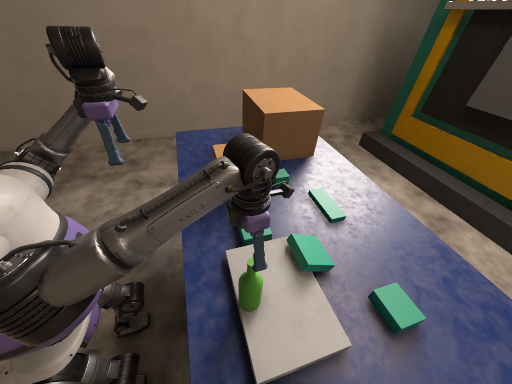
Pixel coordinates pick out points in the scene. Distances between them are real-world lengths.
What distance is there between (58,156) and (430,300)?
1340mm

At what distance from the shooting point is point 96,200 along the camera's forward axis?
7.399ft

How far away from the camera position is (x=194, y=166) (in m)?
1.303

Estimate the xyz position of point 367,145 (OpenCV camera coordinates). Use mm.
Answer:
(1759, -734, 3348)

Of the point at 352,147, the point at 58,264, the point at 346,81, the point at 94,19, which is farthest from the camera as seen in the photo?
the point at 346,81

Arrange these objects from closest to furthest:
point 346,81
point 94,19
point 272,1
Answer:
point 94,19 → point 272,1 → point 346,81

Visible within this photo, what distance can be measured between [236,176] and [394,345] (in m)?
0.731

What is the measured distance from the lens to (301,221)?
0.995m

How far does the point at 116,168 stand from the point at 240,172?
9.843 ft

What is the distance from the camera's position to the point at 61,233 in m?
0.613

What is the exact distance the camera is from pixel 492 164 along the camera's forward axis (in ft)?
7.032

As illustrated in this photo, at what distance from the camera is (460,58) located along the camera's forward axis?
2247 mm

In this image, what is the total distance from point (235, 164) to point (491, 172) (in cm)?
305.8

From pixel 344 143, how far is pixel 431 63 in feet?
4.549

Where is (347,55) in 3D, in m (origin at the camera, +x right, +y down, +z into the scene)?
(1.508, -2.249, 3.497)

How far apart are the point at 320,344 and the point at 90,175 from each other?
3023 millimetres

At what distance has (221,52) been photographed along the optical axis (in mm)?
2947

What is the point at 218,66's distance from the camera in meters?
3.042

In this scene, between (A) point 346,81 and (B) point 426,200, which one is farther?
(A) point 346,81

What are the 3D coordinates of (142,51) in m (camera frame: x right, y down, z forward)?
(-1.437, -1.779, 2.687)

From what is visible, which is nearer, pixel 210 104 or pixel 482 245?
pixel 482 245

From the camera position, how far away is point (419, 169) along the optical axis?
2631mm
